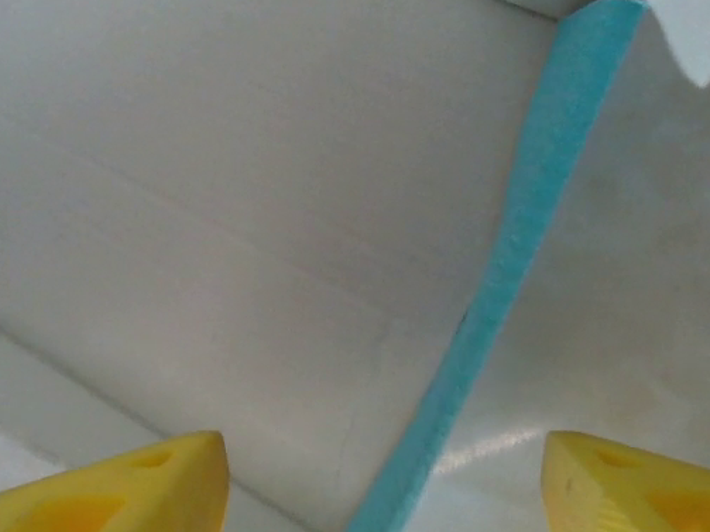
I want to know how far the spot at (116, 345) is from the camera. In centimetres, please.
The spot at (116, 345) has a depth from the camera of 15.3 centimeters.
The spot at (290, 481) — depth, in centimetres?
The spot at (290, 481) appears at a camera distance of 13.9 centimeters.
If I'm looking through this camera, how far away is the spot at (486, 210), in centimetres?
From the look of it, the spot at (486, 210) is 11.0 centimeters from the camera.
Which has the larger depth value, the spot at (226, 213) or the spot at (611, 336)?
Of the spot at (226, 213) and the spot at (611, 336), the more remote from the camera is the spot at (226, 213).
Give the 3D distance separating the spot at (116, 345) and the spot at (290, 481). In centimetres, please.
The segment joining the spot at (116, 345) and the spot at (290, 481) has a length of 6.0 centimeters.
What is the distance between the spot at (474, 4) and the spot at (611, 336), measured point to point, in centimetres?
Straight-line distance, the spot at (474, 4) to the spot at (611, 336): 7.0 centimeters.
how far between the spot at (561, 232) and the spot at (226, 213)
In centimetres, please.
The direct distance between the spot at (561, 232) and the spot at (226, 213) works out to 7.6 centimeters.
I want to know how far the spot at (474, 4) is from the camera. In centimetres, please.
The range from the camera to the spot at (474, 4) is 10.5 centimeters.
